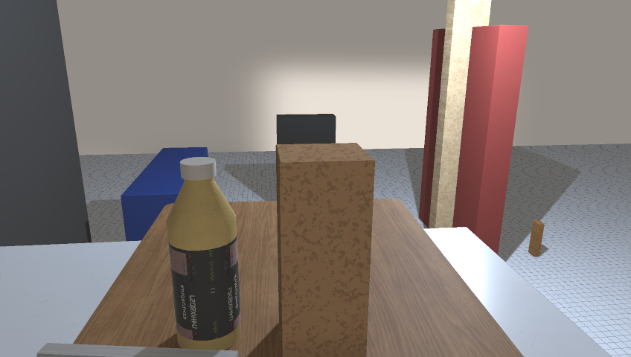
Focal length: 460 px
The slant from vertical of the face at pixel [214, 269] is 0°.
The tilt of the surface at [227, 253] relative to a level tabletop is 90°.
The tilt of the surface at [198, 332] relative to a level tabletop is 90°.
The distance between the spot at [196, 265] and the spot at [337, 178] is 14 cm.
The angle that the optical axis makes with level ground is 17°.
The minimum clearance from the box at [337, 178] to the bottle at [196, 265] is 4 cm.
